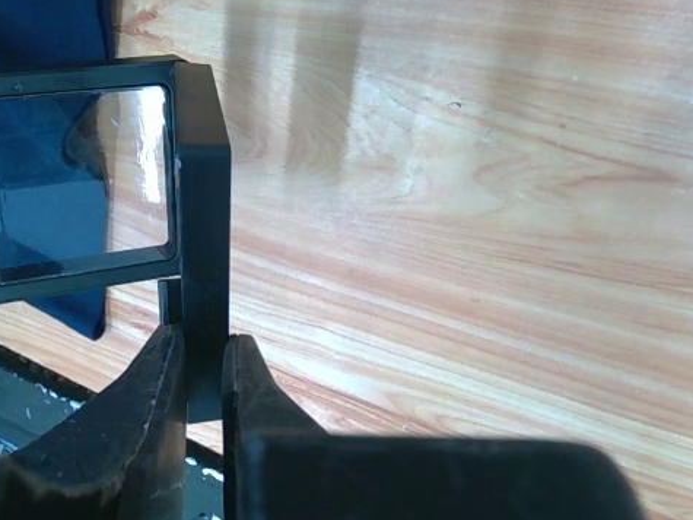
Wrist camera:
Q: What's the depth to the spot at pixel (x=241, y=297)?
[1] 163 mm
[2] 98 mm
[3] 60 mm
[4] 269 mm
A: 4
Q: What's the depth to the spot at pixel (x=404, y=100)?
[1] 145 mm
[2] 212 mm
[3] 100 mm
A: 2
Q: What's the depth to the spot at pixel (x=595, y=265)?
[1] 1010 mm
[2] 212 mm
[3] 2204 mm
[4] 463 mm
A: 2
